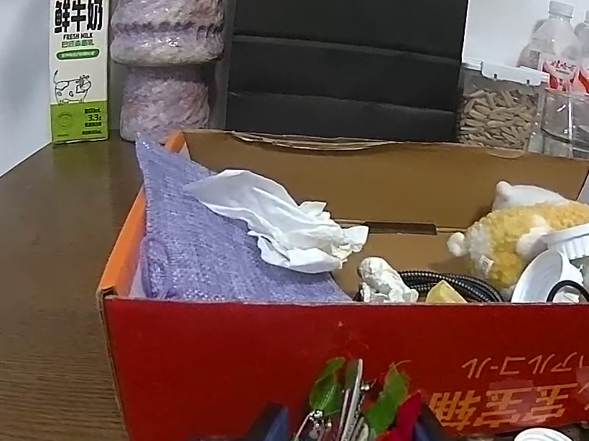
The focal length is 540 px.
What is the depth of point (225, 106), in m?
0.617
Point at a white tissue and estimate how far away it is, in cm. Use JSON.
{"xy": [294, 236], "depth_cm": 23.9}
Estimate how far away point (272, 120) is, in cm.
57.6
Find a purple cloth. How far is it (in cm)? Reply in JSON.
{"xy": [199, 255], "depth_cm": 20.7}
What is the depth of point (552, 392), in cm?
20.0
